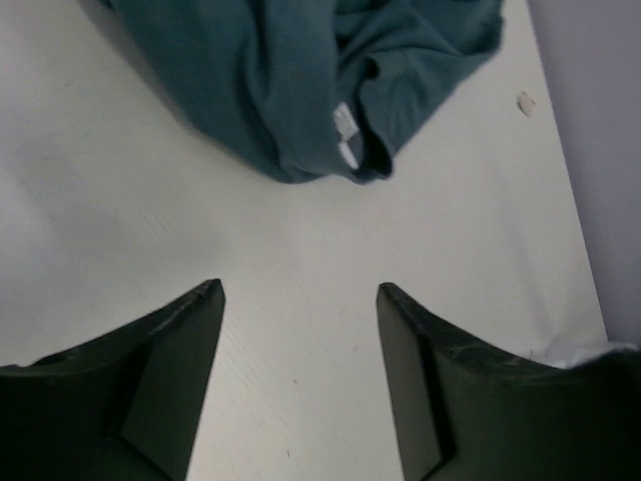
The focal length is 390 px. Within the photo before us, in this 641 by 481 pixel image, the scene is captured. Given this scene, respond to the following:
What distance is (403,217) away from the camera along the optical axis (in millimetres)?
302

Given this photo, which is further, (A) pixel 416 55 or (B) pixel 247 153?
(A) pixel 416 55

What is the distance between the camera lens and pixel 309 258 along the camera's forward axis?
255mm

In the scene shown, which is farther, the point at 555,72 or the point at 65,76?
the point at 555,72

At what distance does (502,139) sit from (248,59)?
0.286 meters

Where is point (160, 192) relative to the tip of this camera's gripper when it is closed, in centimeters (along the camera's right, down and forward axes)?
(-7.2, -4.3, 5.1)

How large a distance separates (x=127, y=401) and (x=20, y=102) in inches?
6.10

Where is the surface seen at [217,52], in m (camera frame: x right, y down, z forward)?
(-0.042, -0.086, 0.175)

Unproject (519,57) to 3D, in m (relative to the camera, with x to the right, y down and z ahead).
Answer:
(0.203, -0.183, 0.383)

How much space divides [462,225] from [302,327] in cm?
17.8

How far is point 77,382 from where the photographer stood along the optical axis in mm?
61

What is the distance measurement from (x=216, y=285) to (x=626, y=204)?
19.69 inches

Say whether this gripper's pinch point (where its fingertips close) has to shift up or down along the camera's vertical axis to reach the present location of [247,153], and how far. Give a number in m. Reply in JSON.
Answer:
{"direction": "up", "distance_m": 0.065}

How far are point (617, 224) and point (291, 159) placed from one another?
45.6cm

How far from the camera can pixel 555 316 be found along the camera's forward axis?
1.492 ft

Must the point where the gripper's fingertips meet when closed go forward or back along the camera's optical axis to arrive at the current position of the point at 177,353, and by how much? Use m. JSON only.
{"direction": "back", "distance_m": 0.046}

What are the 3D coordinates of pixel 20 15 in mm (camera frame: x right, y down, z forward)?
(-123, -96, 164)

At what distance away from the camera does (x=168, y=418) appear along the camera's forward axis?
0.098m

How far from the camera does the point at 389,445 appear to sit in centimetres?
30.0

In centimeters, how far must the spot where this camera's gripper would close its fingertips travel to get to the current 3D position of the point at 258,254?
8.9

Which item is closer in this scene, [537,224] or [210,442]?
[210,442]

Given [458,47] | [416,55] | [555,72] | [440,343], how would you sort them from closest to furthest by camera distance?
[440,343], [416,55], [458,47], [555,72]

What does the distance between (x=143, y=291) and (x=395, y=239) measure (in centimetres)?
18.0

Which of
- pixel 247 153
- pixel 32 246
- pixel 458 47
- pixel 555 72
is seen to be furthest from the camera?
pixel 555 72

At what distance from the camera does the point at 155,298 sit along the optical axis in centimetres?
20.2

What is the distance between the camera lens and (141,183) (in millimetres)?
195

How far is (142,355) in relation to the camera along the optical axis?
83 millimetres
